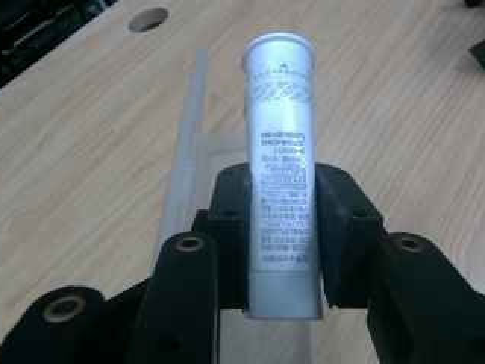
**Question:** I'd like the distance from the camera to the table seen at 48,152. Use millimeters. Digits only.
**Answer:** 288

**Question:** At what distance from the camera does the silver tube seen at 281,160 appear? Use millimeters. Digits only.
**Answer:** 99

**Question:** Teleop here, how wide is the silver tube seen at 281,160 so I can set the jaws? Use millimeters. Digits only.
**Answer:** 19

